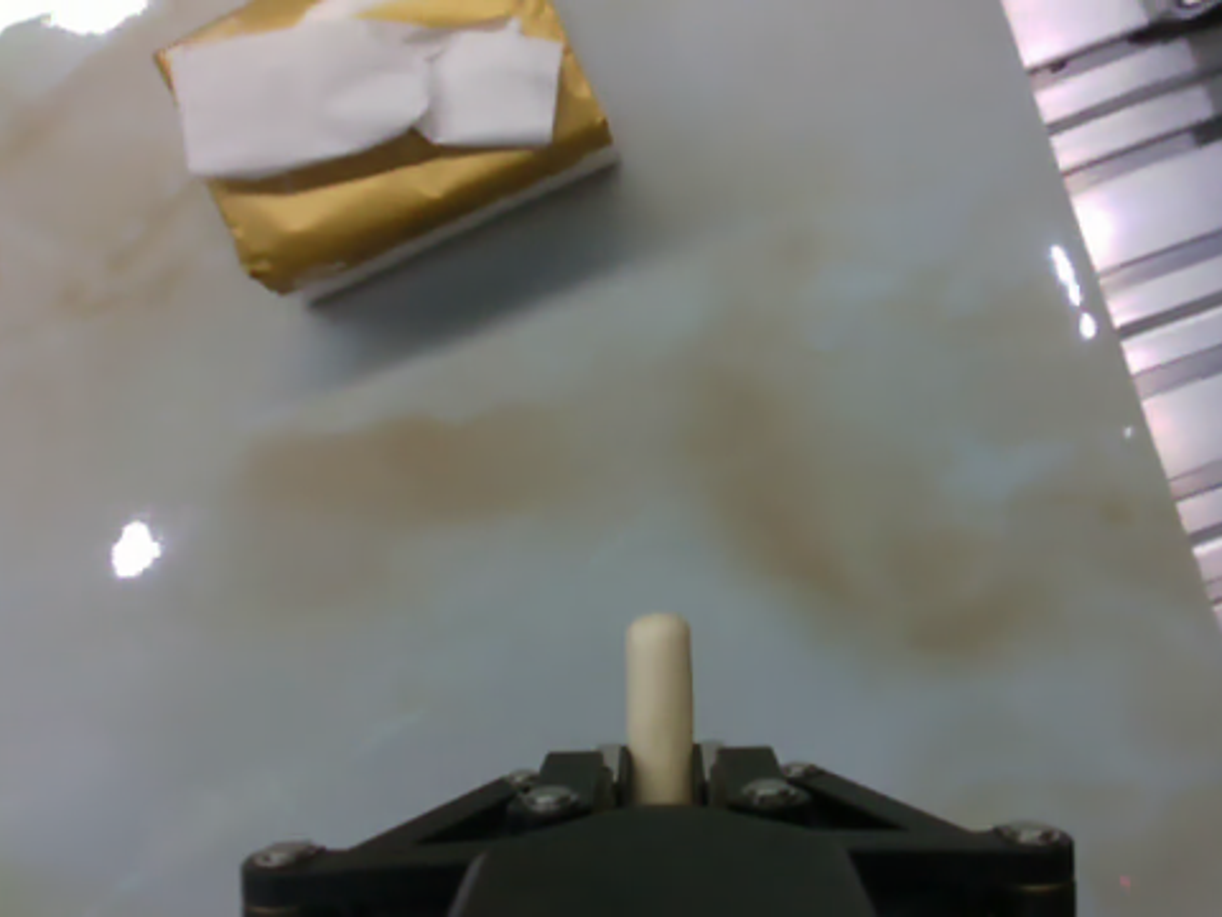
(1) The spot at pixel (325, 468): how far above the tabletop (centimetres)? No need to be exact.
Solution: Its height is 0 cm.
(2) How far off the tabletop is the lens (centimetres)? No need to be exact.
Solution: The camera is at 42 cm.
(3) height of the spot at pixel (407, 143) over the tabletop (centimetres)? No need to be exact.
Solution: Its height is 6 cm.
